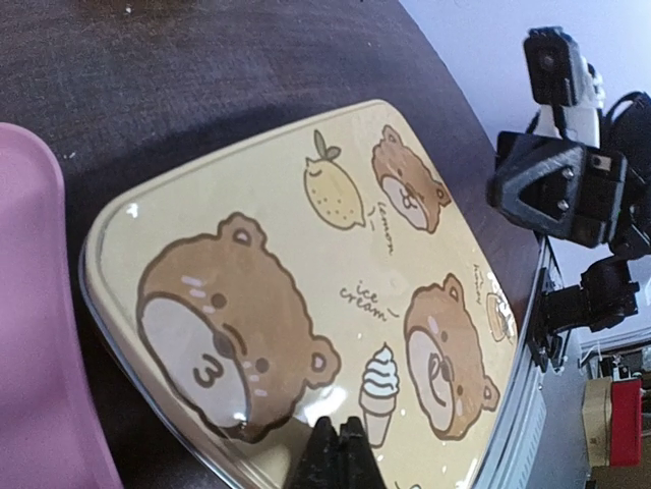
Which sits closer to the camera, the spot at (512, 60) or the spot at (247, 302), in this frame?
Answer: The spot at (247, 302)
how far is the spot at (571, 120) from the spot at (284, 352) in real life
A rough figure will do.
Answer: About 9 inches
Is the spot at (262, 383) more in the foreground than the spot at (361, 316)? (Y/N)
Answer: Y
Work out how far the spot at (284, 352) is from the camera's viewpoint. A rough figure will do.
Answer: About 4 inches
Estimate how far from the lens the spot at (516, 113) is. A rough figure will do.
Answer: About 21 inches
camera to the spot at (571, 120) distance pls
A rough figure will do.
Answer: About 7 inches
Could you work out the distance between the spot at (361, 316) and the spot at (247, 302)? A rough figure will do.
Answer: About 2 inches
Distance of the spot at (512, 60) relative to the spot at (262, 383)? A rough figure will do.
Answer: About 25 inches
